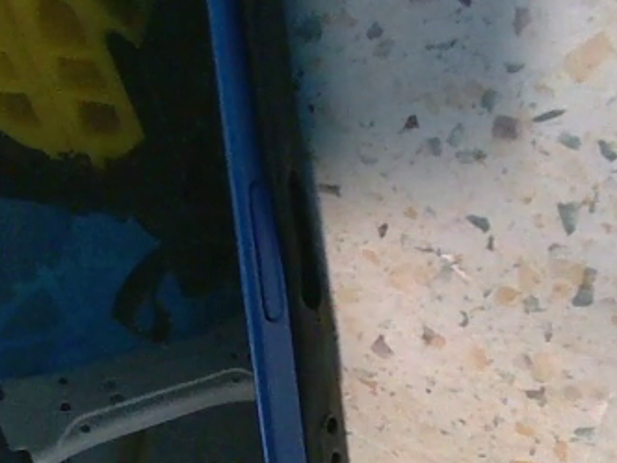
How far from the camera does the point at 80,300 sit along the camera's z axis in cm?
10.9

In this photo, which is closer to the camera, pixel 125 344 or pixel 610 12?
pixel 610 12

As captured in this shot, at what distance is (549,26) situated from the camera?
85 mm

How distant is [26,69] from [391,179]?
0.182 ft

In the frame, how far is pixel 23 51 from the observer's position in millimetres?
106

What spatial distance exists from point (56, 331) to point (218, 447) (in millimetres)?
33

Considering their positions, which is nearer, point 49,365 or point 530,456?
point 530,456

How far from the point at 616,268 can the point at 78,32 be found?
76 mm

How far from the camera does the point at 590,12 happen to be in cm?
8.3

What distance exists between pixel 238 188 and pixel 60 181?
0.115 feet

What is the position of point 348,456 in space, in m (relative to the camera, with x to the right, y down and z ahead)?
(0.006, 0.033, 0.104)

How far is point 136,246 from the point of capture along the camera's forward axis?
10.2 cm

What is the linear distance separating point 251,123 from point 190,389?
0.127 feet

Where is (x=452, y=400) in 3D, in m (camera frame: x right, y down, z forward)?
(0.019, 0.022, 0.096)

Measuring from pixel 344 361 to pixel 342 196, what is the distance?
2.3 cm

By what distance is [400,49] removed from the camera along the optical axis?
0.093m

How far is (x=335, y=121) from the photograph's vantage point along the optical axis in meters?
0.099

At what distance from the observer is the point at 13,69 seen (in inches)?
4.23

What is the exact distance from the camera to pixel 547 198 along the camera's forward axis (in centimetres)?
8.7

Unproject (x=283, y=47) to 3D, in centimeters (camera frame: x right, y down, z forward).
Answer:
(-0.3, -2.4, 9.8)
